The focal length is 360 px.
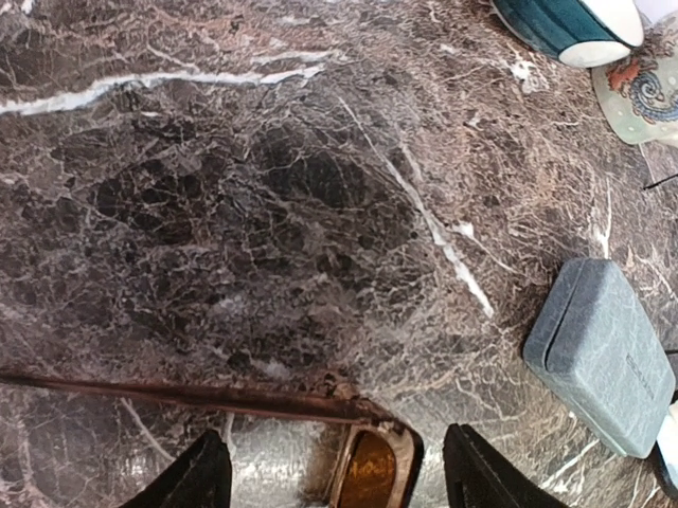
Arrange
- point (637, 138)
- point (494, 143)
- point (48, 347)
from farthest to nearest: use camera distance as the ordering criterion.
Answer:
point (637, 138) > point (494, 143) > point (48, 347)

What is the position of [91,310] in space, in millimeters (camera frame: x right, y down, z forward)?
(-84, 19, 108)

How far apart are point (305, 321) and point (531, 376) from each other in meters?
0.124

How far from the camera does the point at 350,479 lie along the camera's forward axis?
0.127 metres

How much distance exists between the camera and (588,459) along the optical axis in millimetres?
181

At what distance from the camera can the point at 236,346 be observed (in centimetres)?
12.3

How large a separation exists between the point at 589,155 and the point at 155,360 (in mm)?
263

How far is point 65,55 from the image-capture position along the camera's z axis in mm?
106

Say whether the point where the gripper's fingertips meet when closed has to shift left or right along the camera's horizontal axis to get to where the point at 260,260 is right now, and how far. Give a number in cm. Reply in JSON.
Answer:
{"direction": "left", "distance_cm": 2.7}

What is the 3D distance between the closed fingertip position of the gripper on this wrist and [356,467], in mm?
46

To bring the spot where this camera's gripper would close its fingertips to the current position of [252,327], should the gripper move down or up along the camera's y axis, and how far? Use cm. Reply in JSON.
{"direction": "up", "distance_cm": 2.9}

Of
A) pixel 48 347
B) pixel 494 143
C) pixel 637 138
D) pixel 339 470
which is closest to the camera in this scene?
pixel 48 347

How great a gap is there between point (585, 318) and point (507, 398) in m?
0.055

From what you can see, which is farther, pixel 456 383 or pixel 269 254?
pixel 456 383

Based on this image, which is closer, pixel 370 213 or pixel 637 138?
pixel 370 213

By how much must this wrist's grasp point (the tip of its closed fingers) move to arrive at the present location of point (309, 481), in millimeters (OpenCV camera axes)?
(-11, 37, 35)

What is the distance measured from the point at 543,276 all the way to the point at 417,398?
3.65 inches

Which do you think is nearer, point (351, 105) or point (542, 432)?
point (351, 105)

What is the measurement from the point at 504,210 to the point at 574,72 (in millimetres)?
142

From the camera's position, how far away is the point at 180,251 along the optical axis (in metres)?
0.119

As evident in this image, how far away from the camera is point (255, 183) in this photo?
0.418 feet

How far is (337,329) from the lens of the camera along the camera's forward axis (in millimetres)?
134

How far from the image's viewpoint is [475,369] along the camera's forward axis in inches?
5.96

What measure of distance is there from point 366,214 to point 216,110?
70mm

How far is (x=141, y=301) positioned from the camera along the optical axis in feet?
0.373

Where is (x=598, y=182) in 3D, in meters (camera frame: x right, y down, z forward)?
(0.175, -0.048, 0.190)

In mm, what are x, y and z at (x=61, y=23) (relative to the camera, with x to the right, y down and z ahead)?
(-116, -100, 105)
